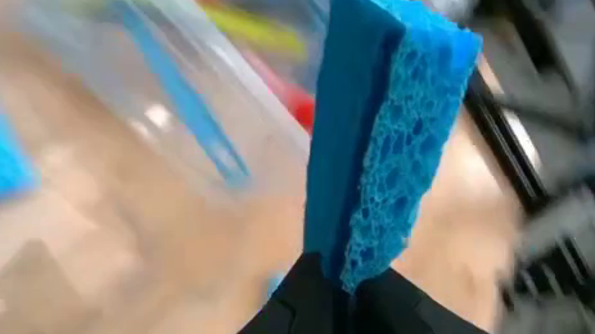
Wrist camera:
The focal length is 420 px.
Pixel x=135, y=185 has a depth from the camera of 29.8 centimeters.
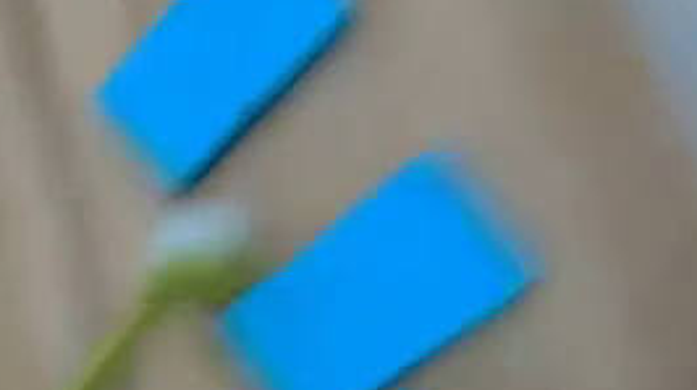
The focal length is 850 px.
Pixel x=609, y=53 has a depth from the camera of 33.7 centimeters.
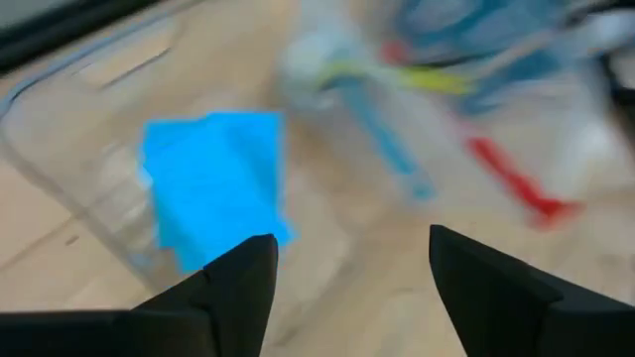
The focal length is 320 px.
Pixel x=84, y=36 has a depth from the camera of 26.5 centimeters.
